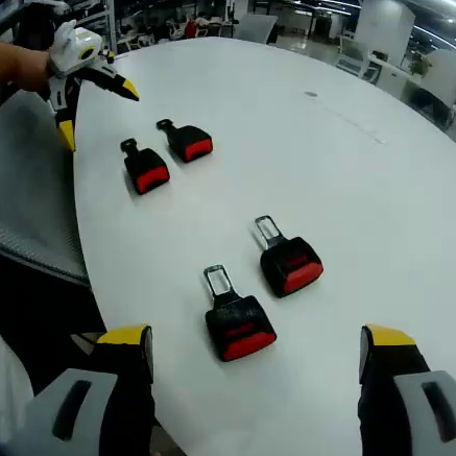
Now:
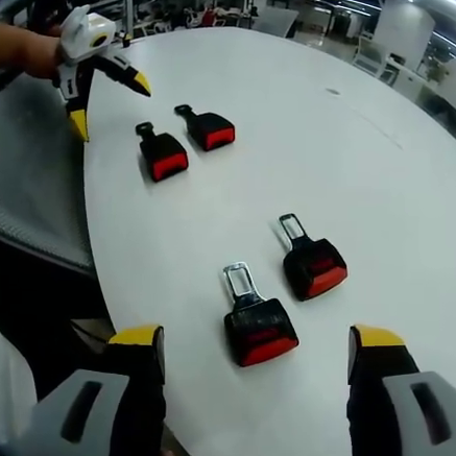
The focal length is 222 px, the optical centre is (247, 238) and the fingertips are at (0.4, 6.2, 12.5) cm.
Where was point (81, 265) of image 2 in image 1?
[76, 276]
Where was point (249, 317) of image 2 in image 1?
[227, 314]
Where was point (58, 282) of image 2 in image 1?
[55, 292]
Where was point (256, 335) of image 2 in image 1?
[234, 330]
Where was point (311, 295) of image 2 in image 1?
[288, 291]
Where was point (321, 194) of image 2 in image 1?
[299, 196]
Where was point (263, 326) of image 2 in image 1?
[240, 321]
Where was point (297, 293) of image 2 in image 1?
[275, 290]
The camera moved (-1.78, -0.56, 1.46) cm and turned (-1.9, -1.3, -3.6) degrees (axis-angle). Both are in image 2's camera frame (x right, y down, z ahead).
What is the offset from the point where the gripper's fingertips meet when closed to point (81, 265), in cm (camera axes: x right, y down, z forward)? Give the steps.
Match in image 1: (76, 276)
Lens distortion: too large to triangulate
Estimated depth ≈ 19.0 cm
Right of the camera ≈ -17.9 cm
Down from the camera ≈ 2.9 cm
Offset = (right, down, depth) - fingertips = (-17.9, 2.9, 19.0) - (0.4, 6.2, 12.5) = (-18.3, -3.3, 6.5) cm
Would the fingertips close on that exact spot? no
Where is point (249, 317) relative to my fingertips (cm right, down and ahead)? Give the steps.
Match in image 1: (227, 314)
Lens distortion: too large to triangulate
Estimated depth ≈ 16.9 cm
Right of the camera ≈ 0.2 cm
Down from the camera ≈ 6.3 cm
Offset = (right, down, depth) - fingertips = (0.2, 6.3, 16.9) - (0.4, 6.2, 12.5) = (-0.2, 0.1, 4.4) cm
Would the fingertips close on that exact spot? no
